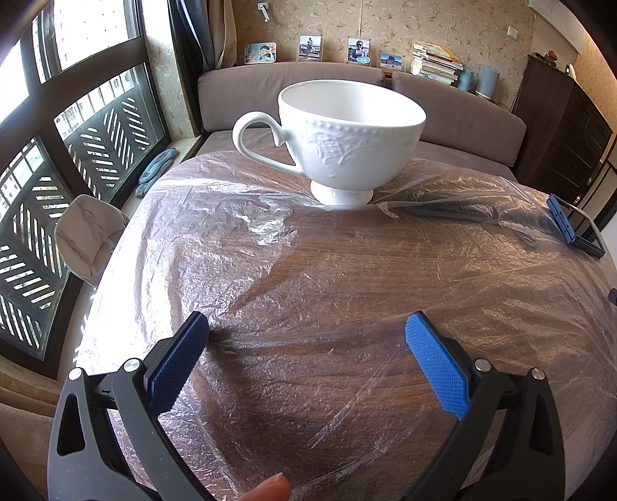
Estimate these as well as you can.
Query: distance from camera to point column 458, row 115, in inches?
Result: About 34.2 inches.
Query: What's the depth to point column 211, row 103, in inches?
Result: About 37.3 inches.
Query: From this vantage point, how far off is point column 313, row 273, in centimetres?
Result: About 12.5 centimetres.
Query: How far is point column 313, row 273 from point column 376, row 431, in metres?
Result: About 0.086 metres.
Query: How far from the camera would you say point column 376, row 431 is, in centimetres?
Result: About 7.9 centimetres.
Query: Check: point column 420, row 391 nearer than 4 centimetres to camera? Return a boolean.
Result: False
